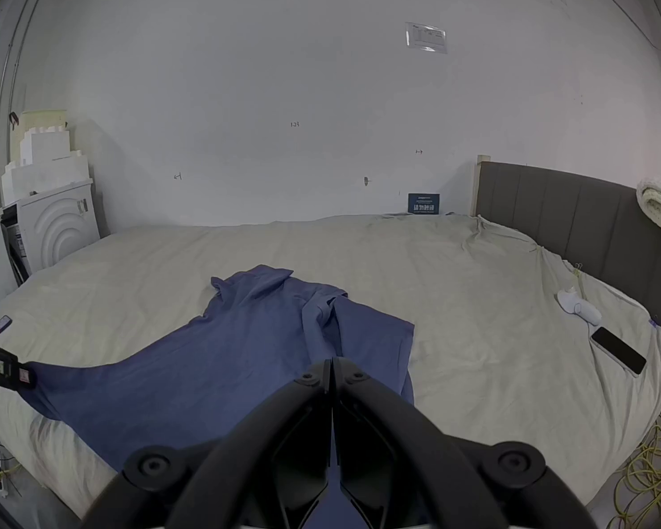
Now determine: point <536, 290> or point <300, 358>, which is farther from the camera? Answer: Point <536, 290>
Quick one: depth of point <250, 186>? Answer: Roughly 117.2 centimetres
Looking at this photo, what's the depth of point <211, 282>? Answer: Roughly 55.5 centimetres
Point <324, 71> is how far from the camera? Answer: Roughly 95.9 centimetres
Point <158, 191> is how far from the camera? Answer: Roughly 115.3 centimetres
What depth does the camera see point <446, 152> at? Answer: Roughly 112.5 centimetres
